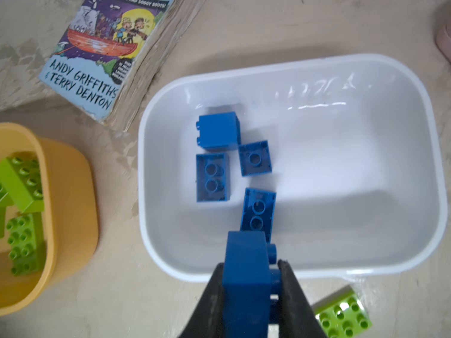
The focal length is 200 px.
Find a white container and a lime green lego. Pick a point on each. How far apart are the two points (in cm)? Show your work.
White container: at (342, 113), depth ≈ 22.5 cm
Lime green lego: at (17, 171), depth ≈ 22.9 cm
Gap across the image ≈ 37.3 cm
Depth gap = 22.9 - 22.5 = 0.4 cm
Distance = √(gap across the image² + depth gap²) = √(37.3² + 0.4²) = 37.3 cm
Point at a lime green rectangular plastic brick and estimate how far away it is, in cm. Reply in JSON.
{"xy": [27, 255], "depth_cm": 23.5}
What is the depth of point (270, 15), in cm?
24.9
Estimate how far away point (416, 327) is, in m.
0.201
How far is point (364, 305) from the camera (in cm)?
20.8
